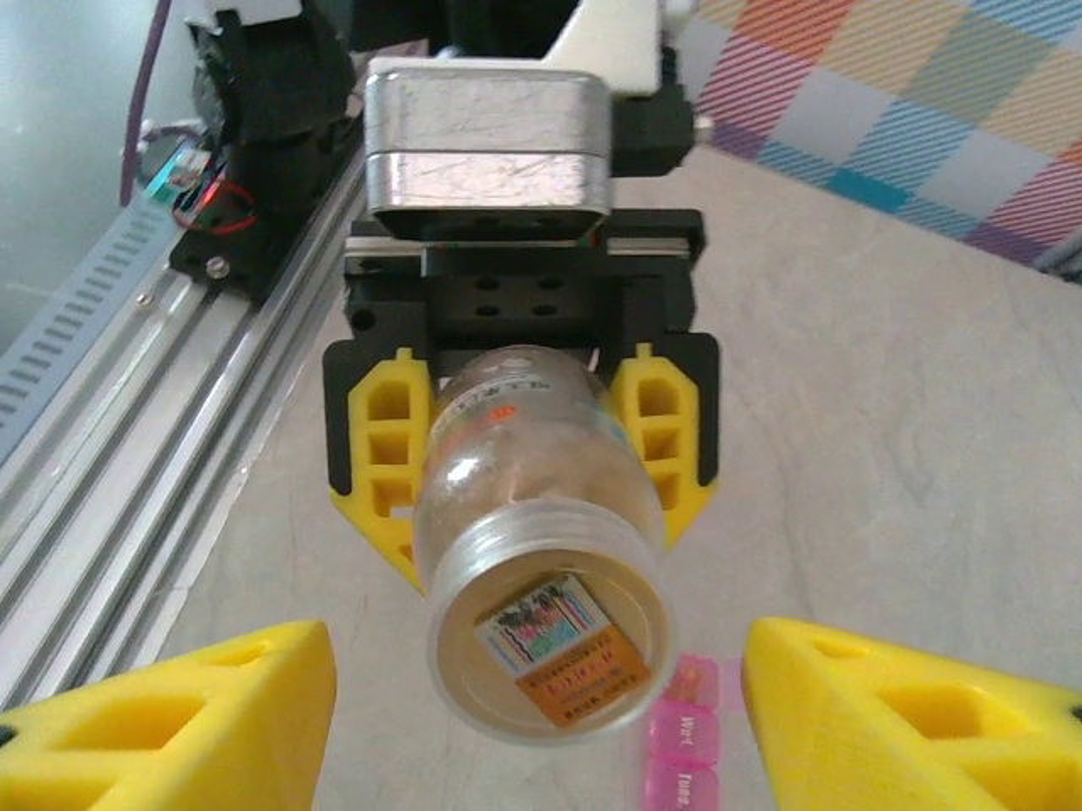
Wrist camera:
The width across the bottle works out to 5cm.
In this image, the depth of the bottle is roughly 10cm.
